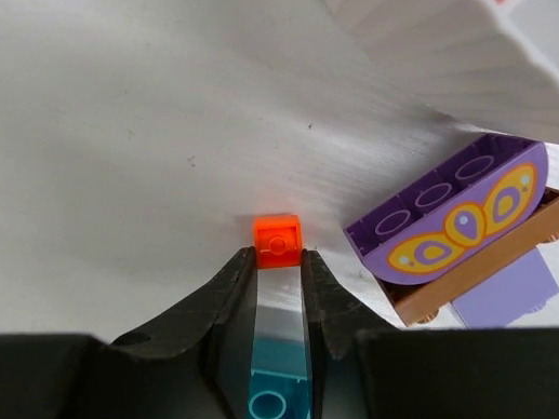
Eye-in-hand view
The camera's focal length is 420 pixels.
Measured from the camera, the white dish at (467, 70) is 2.8 inches away.
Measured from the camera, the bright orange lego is 5.8 inches away.
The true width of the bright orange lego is 0.7 inches.
